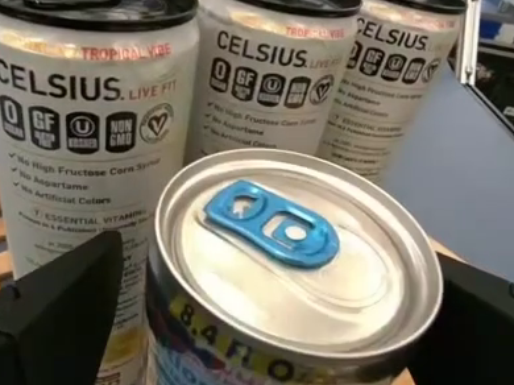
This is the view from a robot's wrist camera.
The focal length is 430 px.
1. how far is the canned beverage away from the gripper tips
36 millimetres
